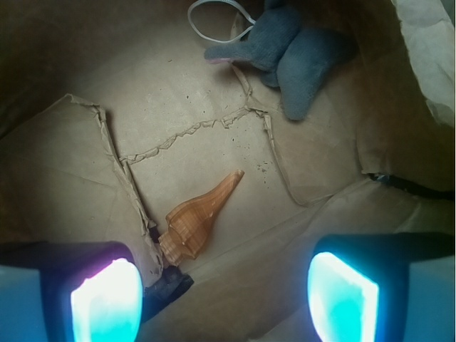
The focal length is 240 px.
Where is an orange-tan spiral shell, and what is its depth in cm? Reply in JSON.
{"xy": [198, 219], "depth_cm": 16.4}
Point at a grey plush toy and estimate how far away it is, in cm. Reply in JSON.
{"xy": [292, 50], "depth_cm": 13.7}
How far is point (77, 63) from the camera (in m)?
0.165
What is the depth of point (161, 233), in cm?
17.6
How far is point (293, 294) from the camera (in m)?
0.173
